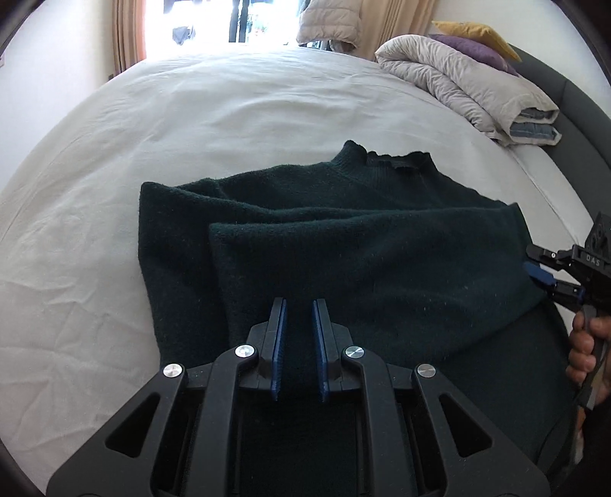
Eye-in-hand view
Which is closer: the rolled beige duvet, point column 235, row 157? Format: JSON
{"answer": "point column 235, row 157"}
At which pixel can you see the white sheet, and how far away, in millimetres? Format: JSON
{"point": [190, 126], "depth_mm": 225}
